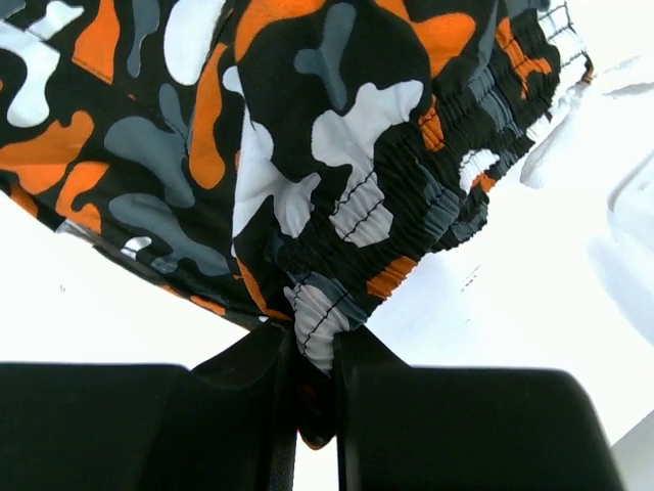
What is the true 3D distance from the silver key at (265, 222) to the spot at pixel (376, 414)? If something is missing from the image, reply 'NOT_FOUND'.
NOT_FOUND
Where in the image do you see the elastic waistband, and how far from the camera (in cm)? If something is missing from the image, reply 'NOT_FOUND'.
(368, 219), 11.2 centimeters
is the camera less than 43 centimeters away from the spot at pixel (571, 272)
yep
What's the z-distance of the spot at pixel (135, 118) from the camera?
17.0 centimeters
